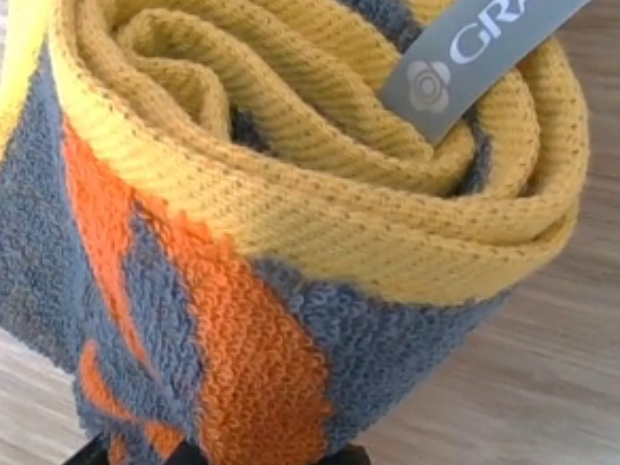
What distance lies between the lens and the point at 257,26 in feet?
0.374

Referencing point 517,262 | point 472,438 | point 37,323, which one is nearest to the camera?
point 517,262

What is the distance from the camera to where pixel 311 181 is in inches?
3.60

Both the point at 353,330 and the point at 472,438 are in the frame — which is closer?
the point at 353,330

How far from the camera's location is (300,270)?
0.095 metres

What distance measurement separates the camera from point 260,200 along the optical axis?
0.298 ft

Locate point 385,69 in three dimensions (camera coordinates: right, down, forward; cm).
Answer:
(1.0, -2.2, 11.6)

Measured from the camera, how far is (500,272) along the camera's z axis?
0.098 m

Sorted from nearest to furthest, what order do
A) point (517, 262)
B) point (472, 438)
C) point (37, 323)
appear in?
point (517, 262)
point (472, 438)
point (37, 323)

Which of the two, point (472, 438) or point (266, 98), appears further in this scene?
point (472, 438)

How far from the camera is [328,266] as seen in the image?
0.094 meters

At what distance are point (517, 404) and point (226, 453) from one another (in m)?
0.065

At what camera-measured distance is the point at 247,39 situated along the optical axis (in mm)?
115

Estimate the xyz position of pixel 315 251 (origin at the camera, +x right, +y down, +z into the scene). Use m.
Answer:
(0.001, 0.002, 0.093)

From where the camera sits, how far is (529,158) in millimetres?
107

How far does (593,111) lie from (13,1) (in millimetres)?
111

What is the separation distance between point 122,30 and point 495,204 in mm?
52

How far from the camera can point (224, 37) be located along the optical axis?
0.361 feet

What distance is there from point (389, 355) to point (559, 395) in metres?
0.058

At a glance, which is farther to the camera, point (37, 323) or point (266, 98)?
point (37, 323)

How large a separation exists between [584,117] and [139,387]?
8.7 centimetres

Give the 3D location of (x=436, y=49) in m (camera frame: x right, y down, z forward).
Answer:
(0.016, -0.024, 0.113)

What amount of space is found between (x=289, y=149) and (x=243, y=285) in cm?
2.1
